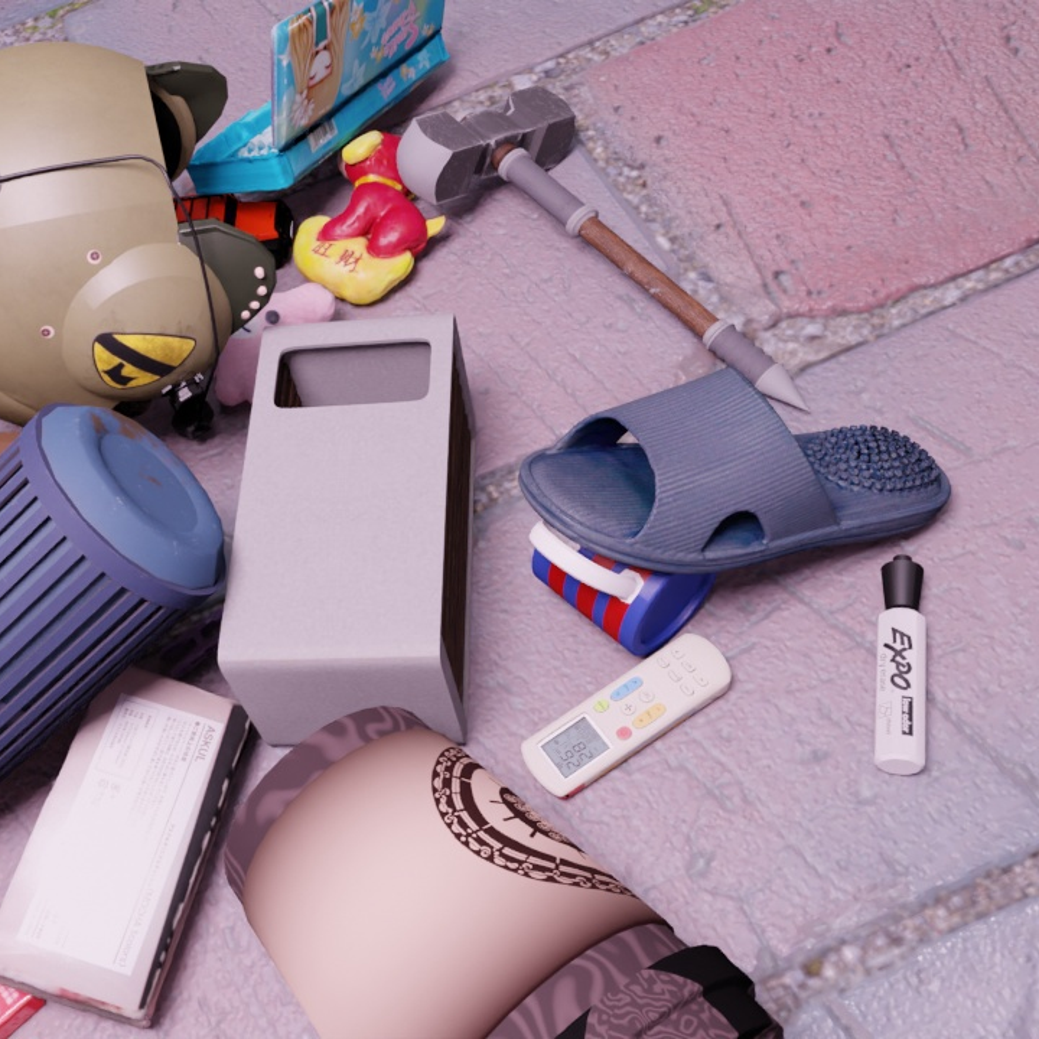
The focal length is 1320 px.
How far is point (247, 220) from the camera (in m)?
0.95
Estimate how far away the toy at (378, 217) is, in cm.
94.6
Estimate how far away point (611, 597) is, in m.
0.70
